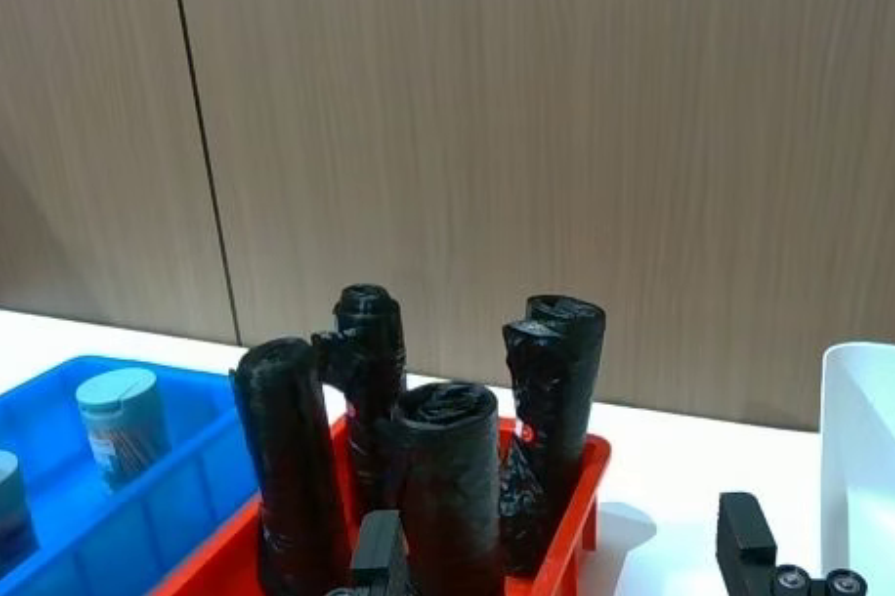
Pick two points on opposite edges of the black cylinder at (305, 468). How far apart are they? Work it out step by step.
Actual size ~ 3.8 cm
Opposite edges: (256, 475), (333, 465)
Apparent size = sqrt((333 - 256)**2 + (475 - 465)**2) = 78 px
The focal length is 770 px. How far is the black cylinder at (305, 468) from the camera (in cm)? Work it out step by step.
Distance from the camera = focal length * actual size / apparent size = 770 * 3.8 / 78 = 37.5 cm
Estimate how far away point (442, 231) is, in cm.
65.1
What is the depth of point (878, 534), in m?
0.50
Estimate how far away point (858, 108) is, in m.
0.52
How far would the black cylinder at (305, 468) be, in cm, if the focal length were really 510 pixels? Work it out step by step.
Distance from the camera = focal length * actual size / apparent size = 510 * 3.8 / 78 = 24.8 cm
